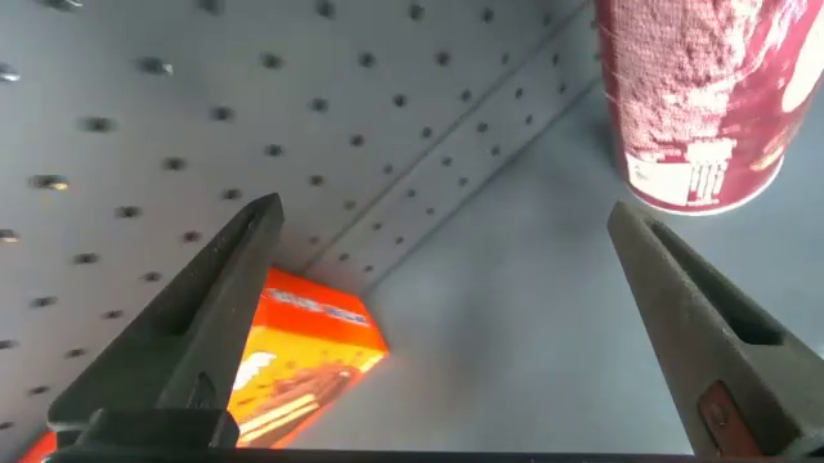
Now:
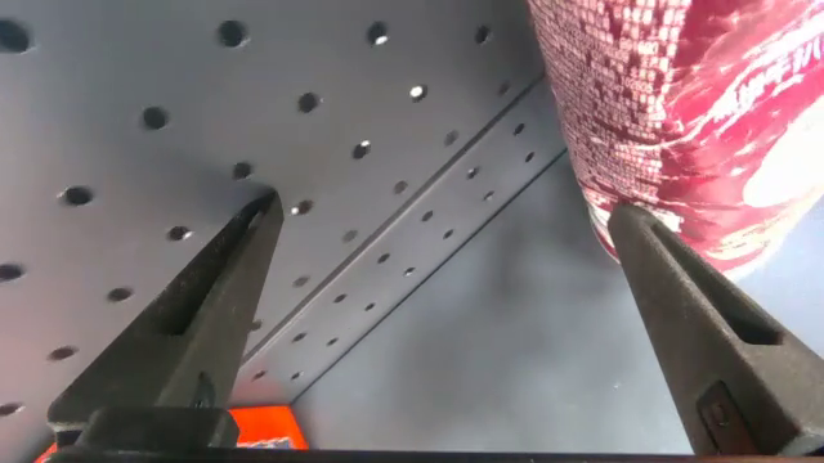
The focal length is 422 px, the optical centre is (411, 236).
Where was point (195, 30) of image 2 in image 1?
out of view
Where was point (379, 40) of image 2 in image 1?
out of view
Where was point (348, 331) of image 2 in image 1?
[381, 260]
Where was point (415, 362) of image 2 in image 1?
[435, 286]
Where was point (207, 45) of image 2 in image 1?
out of view
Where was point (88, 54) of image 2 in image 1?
out of view
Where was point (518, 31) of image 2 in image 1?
out of view
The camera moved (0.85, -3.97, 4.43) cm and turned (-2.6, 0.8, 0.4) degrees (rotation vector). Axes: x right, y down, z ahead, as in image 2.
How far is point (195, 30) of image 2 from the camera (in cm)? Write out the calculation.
Match in image 1: out of view, so can't triangulate
Depth by eye ≈ 8.2 cm
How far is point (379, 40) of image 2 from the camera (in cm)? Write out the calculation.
Match in image 1: out of view, so can't triangulate
Depth by eye ≈ 10.5 cm
